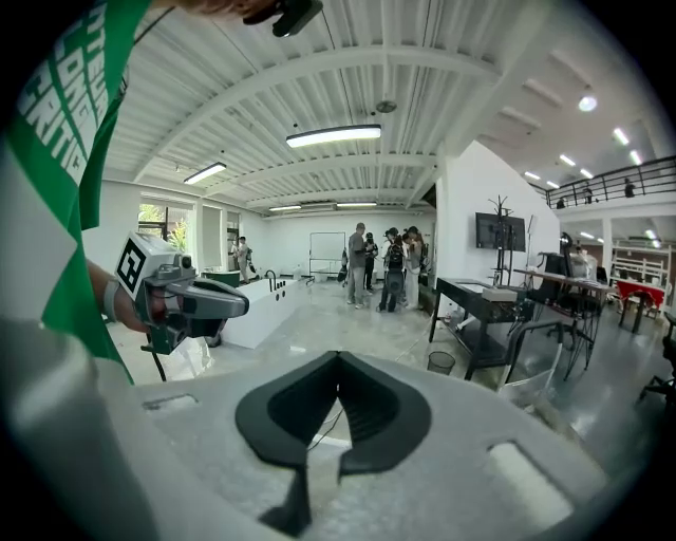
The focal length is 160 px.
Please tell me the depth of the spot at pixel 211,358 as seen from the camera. 136.2 cm.
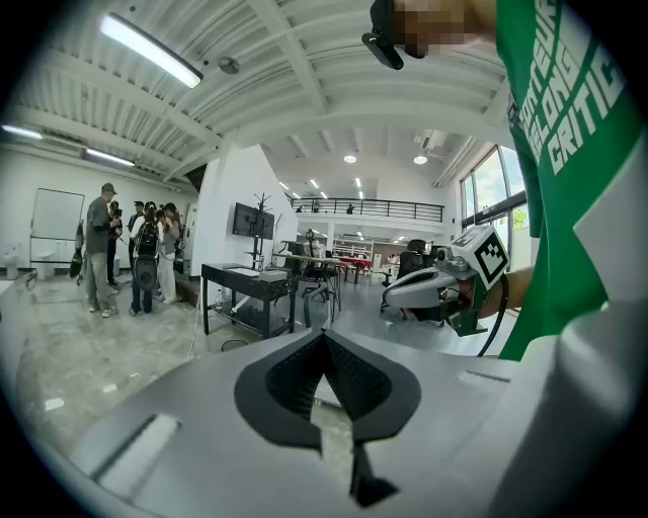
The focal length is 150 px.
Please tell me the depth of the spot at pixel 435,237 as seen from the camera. 630.3 cm.
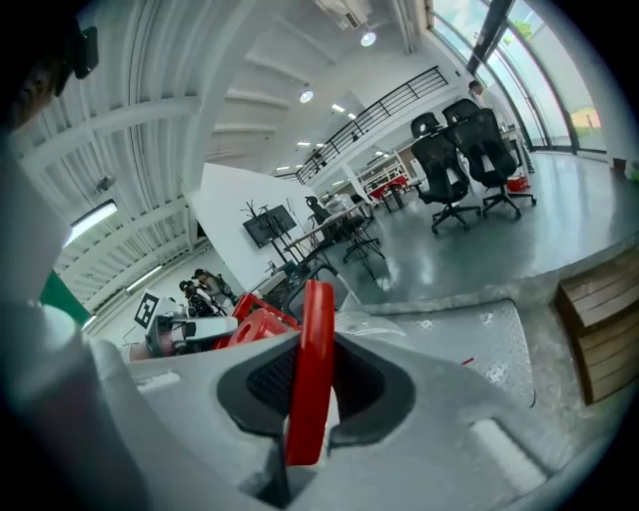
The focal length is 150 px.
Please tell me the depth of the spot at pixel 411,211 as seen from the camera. 281.1 cm.
